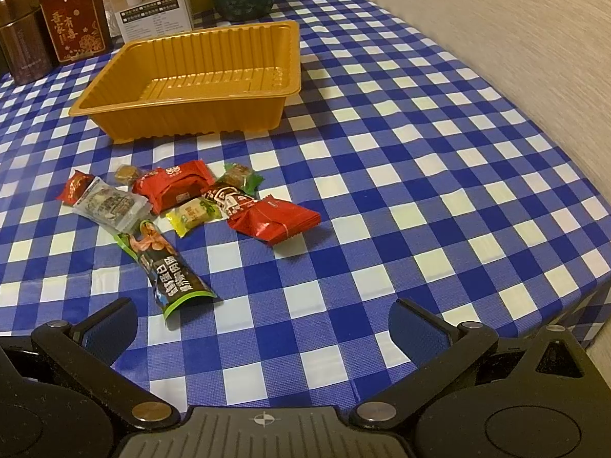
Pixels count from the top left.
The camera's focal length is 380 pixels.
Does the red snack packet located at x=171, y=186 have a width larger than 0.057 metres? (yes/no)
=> No
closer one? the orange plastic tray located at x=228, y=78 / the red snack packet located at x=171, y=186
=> The red snack packet
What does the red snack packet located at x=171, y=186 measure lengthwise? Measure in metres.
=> 0.069 metres
